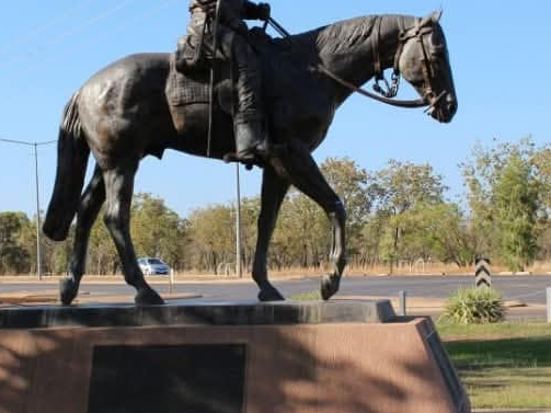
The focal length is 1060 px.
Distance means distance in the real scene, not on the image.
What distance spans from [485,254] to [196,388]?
53.0 metres

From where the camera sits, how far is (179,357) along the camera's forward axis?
284 inches

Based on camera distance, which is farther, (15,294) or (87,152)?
(15,294)

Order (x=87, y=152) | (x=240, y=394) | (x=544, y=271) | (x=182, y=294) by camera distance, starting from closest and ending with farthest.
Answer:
(x=240, y=394)
(x=87, y=152)
(x=182, y=294)
(x=544, y=271)

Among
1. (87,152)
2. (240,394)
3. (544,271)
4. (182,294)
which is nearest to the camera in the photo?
(240,394)

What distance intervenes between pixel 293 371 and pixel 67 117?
9.45 feet

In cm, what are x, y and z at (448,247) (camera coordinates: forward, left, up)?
(5971, -964, -225)

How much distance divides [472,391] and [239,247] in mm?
33685

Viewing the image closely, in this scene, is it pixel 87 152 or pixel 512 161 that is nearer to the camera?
pixel 87 152

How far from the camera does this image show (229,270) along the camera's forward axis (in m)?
64.3

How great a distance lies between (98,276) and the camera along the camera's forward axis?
6472cm

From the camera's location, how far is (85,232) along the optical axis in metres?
8.45

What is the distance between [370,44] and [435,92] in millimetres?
590

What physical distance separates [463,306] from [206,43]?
14.6 meters

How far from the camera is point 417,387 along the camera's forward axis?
6838 millimetres

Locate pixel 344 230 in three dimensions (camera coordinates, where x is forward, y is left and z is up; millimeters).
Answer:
(7478, -483, -168)

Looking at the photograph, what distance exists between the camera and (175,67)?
784 centimetres

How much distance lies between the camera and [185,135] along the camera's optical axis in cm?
795

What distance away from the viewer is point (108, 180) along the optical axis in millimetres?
8074

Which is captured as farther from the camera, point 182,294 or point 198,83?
point 182,294

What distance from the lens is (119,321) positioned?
24.7 feet

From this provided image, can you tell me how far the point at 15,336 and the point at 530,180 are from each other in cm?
5198

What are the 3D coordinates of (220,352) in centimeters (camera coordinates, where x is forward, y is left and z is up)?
(717, 37, -98)
